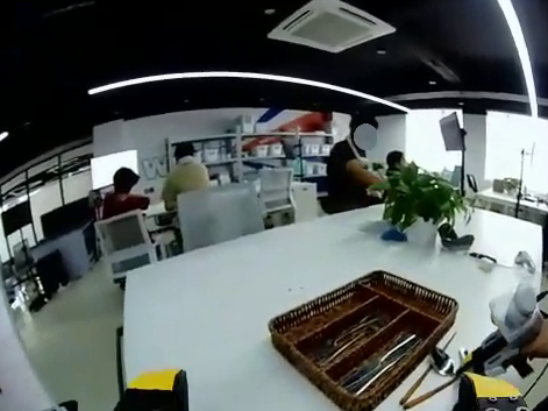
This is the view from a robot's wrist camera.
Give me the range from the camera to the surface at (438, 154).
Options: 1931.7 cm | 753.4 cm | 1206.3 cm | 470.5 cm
470.5 cm

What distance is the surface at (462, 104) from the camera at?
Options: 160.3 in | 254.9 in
160.3 in

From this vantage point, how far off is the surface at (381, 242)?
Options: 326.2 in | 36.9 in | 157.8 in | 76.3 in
36.9 in

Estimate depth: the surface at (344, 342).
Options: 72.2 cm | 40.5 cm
40.5 cm

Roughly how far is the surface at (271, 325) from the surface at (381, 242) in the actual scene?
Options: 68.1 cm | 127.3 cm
68.1 cm

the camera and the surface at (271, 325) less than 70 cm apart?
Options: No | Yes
Yes

